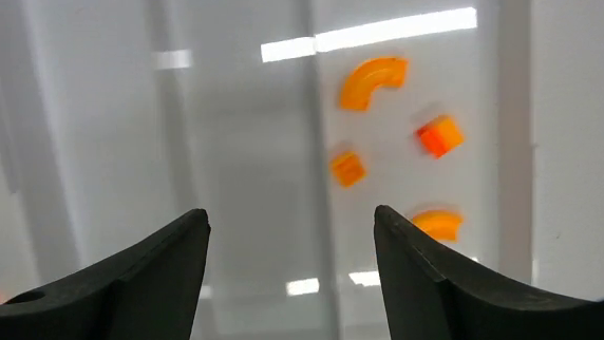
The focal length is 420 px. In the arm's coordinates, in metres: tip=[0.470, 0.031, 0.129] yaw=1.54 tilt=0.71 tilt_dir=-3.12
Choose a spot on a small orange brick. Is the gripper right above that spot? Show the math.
Small orange brick: at (348, 170)
Going straight down, the gripper lands at: (304, 168)
Offset right in the image ≈ 0.025 m
Offset up in the image ≈ 0.000 m
Image right, in the arm's axes = (cos(yaw), sin(yaw)) = (cos(1.54), sin(1.54)) = (0.031, 1.000)
Image up, in the arm's axes = (-sin(yaw), cos(yaw)) = (-1.000, 0.031)
Move = offset right · image right + offset up · image up = 0.025 · (0.031, 1.000) + 0.000 · (-1.000, 0.031) = (0.001, 0.025) m
New position = tip + move = (0.470, 0.031) + (0.001, 0.025) = (0.471, 0.056) m
Length of the move = √(0.001² + 0.025²) = 0.025 m
Lined up (within 0.02 m)? 0.025 ≥ 0.02, so no
